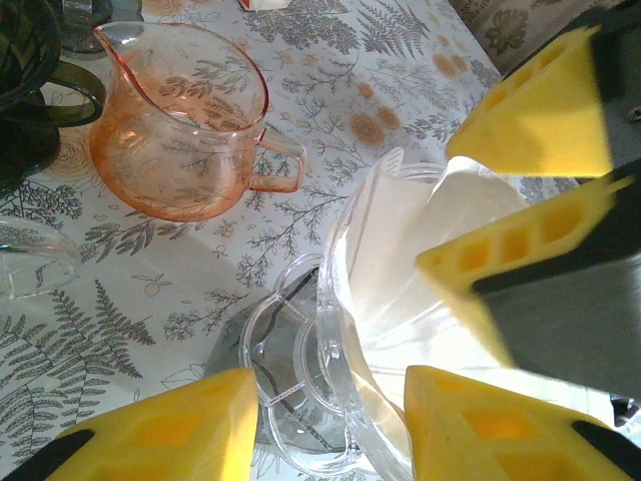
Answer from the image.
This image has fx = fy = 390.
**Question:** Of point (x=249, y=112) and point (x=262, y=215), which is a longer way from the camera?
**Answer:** Point (x=262, y=215) is the more distant one.

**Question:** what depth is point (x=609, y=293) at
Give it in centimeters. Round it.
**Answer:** About 8cm.

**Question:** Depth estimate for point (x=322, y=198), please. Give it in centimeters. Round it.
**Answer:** It's roughly 33cm from the lens.

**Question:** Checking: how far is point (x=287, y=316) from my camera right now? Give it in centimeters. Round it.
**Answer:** The depth is 25cm.

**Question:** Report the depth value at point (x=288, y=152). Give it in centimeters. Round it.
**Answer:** The depth is 24cm.

